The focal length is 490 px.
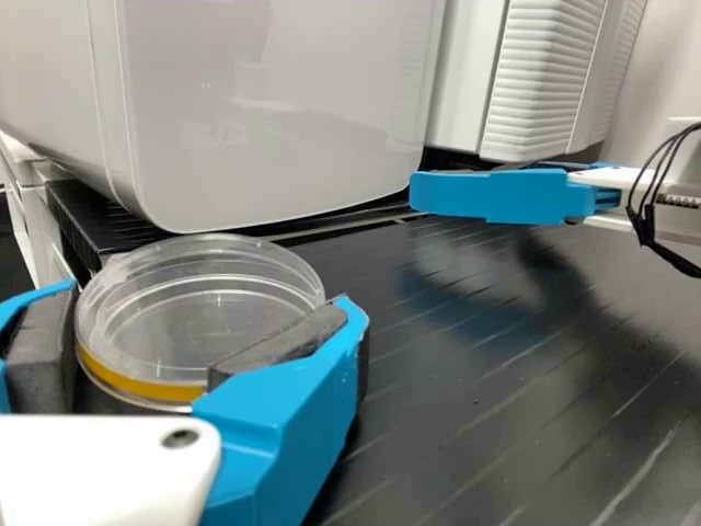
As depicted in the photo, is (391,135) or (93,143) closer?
(93,143)

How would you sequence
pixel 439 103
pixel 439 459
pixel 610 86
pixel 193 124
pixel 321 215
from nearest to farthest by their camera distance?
1. pixel 439 459
2. pixel 193 124
3. pixel 321 215
4. pixel 439 103
5. pixel 610 86

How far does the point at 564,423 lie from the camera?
18.7 centimetres

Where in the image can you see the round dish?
(204, 301)

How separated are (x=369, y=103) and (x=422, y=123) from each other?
0.264 feet

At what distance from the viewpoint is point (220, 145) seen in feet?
0.953

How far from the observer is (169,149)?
0.269 m

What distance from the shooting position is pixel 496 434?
178 mm

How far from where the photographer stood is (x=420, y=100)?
42.1 cm

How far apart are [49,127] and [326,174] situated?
19.1 cm

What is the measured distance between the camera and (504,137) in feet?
1.442

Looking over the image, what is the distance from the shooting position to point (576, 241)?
391mm

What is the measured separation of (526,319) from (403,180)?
21.4 centimetres

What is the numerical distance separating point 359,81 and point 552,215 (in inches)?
6.43

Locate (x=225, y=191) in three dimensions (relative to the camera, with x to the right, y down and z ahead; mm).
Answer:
(-76, -42, 304)

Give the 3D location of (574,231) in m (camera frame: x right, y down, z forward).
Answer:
(0.191, -0.023, 0.416)

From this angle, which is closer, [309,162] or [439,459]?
[439,459]

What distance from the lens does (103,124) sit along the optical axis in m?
0.264
